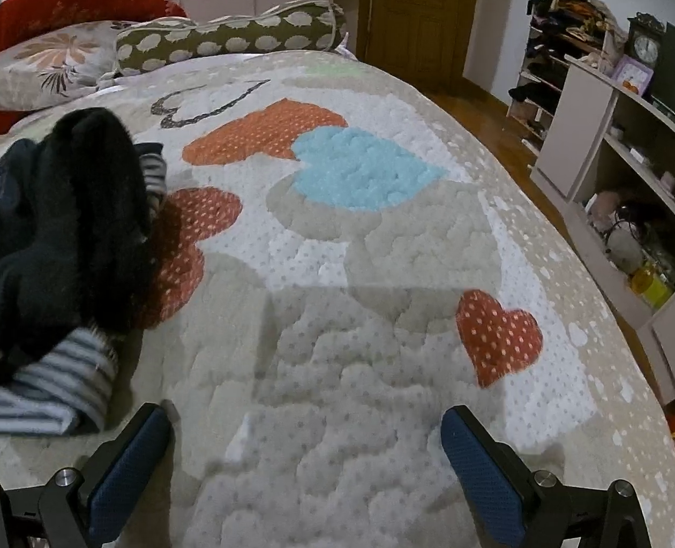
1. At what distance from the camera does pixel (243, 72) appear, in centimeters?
36.9 cm.
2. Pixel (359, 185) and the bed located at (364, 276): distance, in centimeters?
6.6 cm.
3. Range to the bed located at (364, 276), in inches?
5.4 in.
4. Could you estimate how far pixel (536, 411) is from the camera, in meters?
0.105 m.
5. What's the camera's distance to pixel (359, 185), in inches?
7.1 in.
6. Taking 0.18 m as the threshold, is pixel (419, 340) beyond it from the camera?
No.
